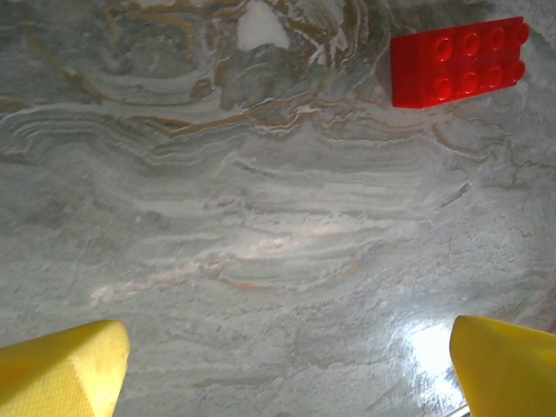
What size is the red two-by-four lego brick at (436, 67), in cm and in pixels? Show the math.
True size ≈ 6.4 cm
Edge pixels: (391, 75), (519, 54)
Apparent size = sqrt((519 - 391)^2 + (75 - 54)^2) = 130 px
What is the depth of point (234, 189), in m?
0.149
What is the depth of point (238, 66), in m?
0.134
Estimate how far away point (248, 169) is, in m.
0.149
